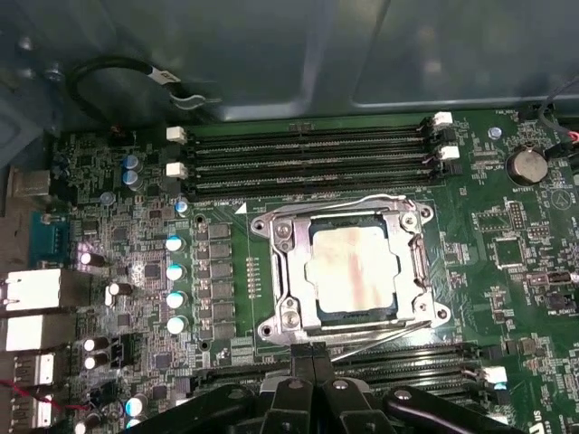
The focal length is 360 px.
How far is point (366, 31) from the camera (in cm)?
14.9
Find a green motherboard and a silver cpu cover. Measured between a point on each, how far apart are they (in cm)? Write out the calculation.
Green motherboard: at (498, 234), depth ≈ 20.3 cm
Silver cpu cover: at (348, 259), depth ≈ 18.7 cm
Difference in the image plane ≈ 8.9 cm
Depth difference = 20.3 - 18.7 = 1.6 cm
Straight-line distance = √(difference in the image plane² + depth difference²) = √(8.9² + 1.6²) = 9.0 cm
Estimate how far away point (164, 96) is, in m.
0.182
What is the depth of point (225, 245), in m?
0.187
